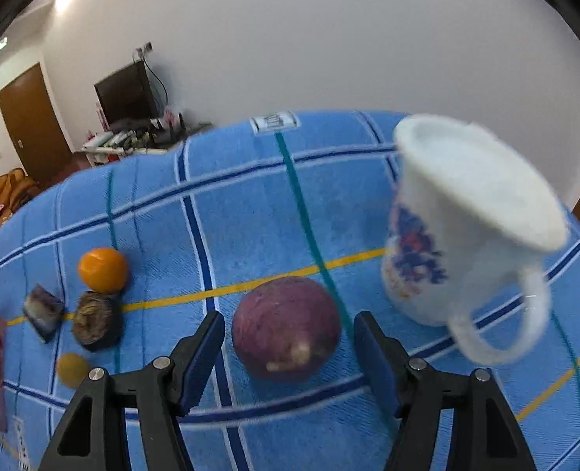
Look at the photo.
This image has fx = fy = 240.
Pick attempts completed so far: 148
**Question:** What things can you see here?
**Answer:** I can see a patterned white mug, a purple round fruit, a small orange one, some darker fruit-like objects, a small yellowish one, a blue checked cloth and dark gripper fingers.

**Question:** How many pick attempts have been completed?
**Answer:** So far, 148 pick attempts have been completed.

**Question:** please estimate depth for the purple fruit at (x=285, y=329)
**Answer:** 86 mm

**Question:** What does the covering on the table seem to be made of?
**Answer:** Woven fabric or cloth

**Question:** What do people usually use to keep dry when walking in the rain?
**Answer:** An umbrella or raincoat

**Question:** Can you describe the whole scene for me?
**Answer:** A table covered with a blue checked cloth has several small round objects that look like fruit on it, along with a white mug with a blue pattern. Two dark gripper fingers reach in from the bottom of the view. Behind the table are a plain pale wall and some blurry items in the background.

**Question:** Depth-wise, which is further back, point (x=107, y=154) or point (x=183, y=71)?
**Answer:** point (x=107, y=154)

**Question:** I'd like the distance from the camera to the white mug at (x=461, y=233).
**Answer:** 69 mm

